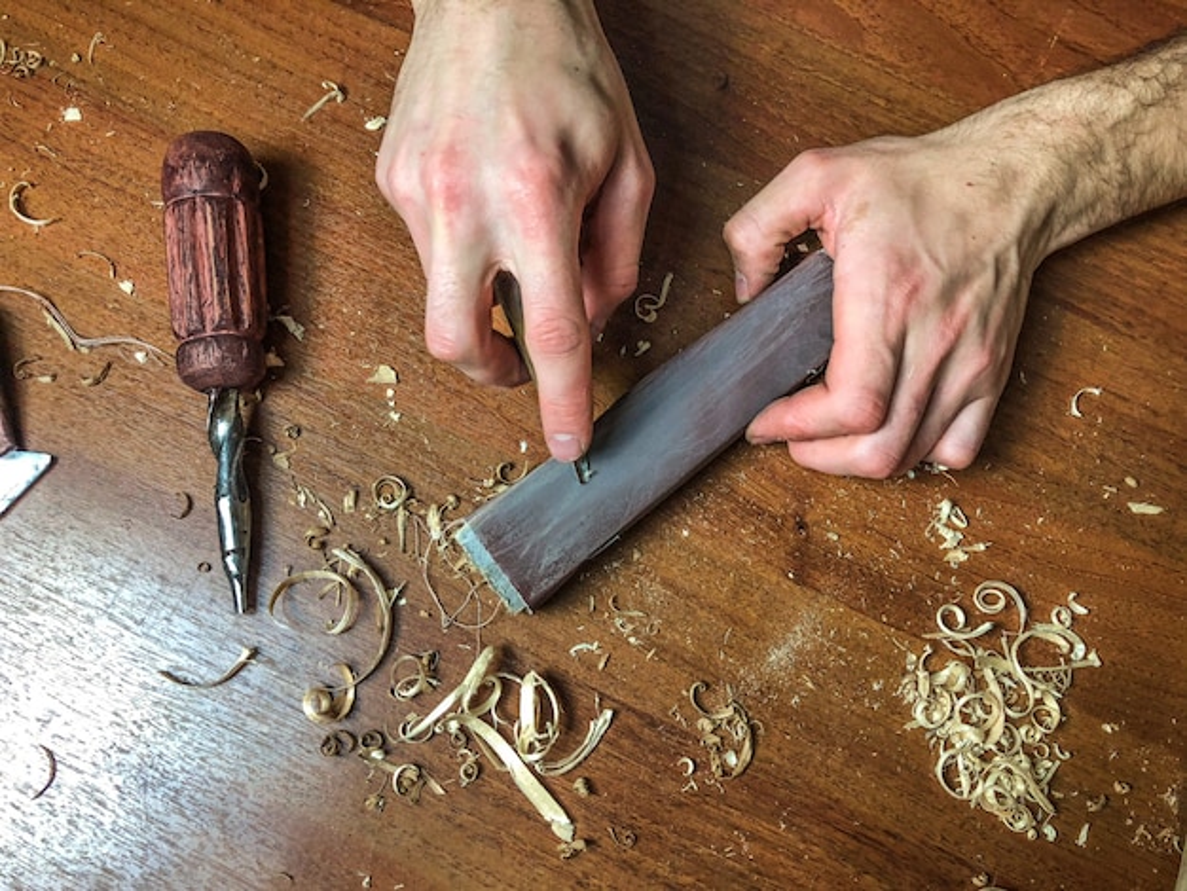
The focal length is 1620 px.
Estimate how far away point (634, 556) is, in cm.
59.3
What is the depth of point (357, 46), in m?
0.612
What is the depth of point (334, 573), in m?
0.583
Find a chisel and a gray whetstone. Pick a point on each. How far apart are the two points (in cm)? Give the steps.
Chisel: pixel (219, 309), depth ≈ 56.6 cm
Gray whetstone: pixel (655, 438), depth ≈ 57.5 cm
Gap in the image plane ≈ 15.9 cm
Depth gap = 57.5 - 56.6 = 0.9 cm
Distance = sqrt(gap in the image plane^2 + depth gap^2) = sqrt(15.9^2 + 0.9^2) = 15.9 cm
